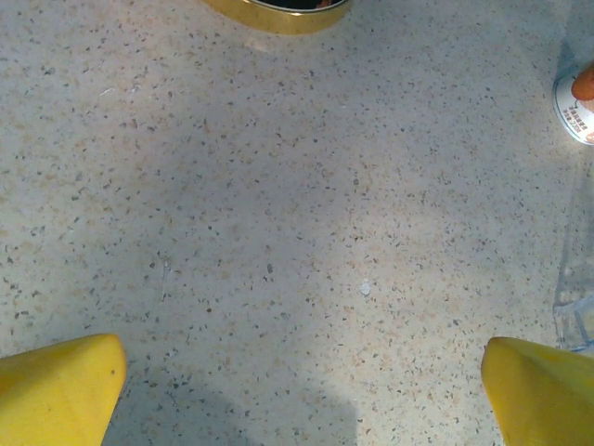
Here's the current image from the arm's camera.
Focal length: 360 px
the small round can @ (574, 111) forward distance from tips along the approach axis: 27.7 cm
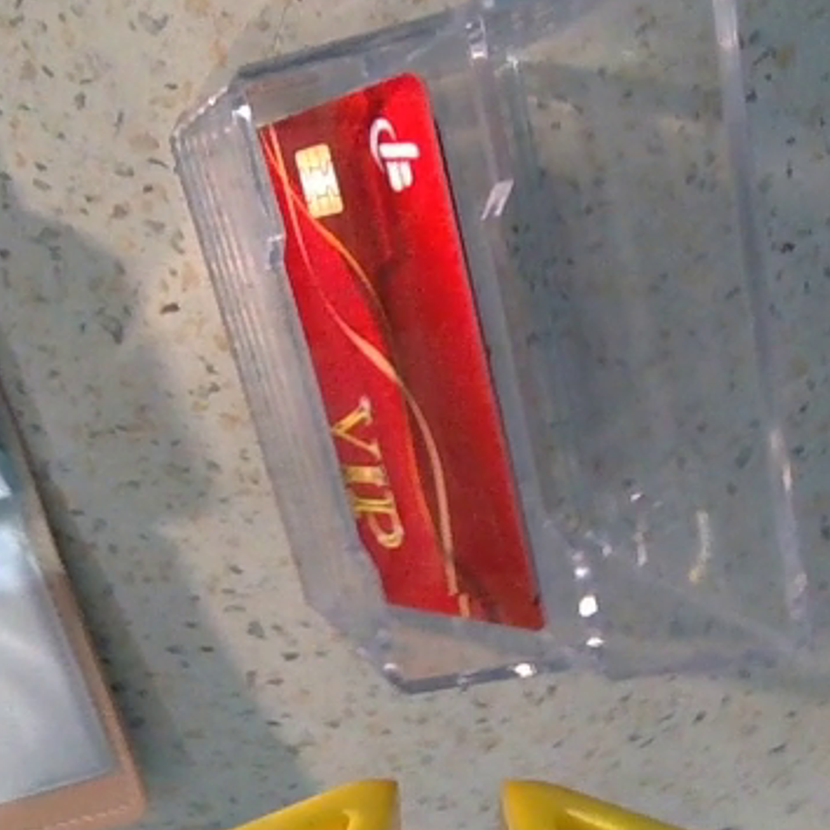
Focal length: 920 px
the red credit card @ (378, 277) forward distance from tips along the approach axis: 7.9 cm
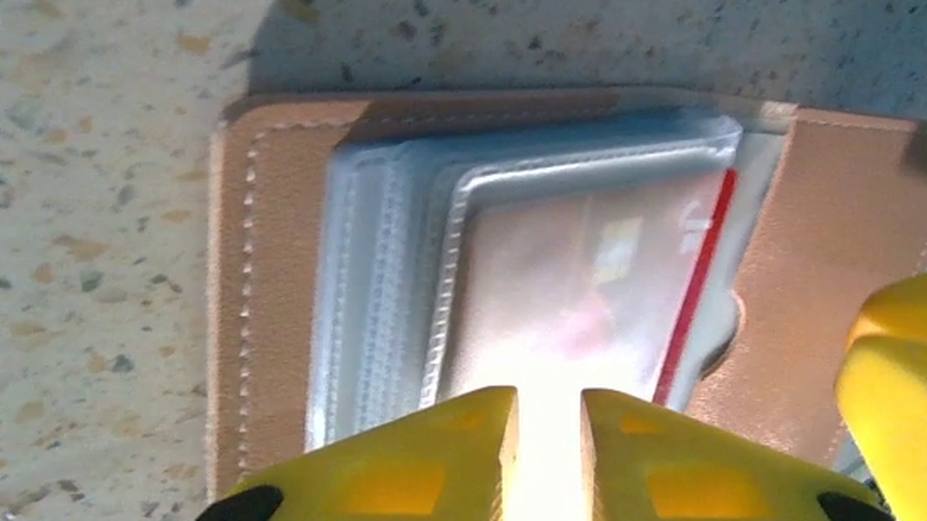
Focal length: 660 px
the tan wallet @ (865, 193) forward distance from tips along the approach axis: 6.4 cm
